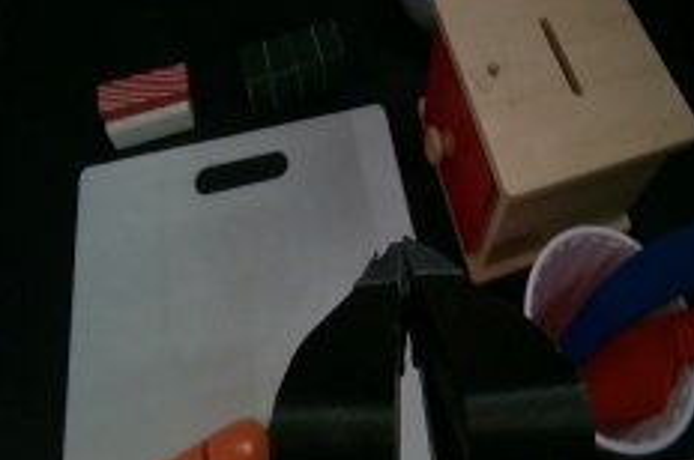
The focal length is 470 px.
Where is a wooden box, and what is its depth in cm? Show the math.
Position in the image: (548, 106)
Edge pixels: (424, 147), (661, 62)
Apparent span = √((661 - 424)² + (147 - 62)²) = 252 px
Actual span ≈ 17.8 cm
Depth = focal length · actual span / apparent span = 470 · 17.8 / 252 = 33.2 cm
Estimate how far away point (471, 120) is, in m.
0.33
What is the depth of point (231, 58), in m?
0.48
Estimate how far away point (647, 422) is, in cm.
26.3
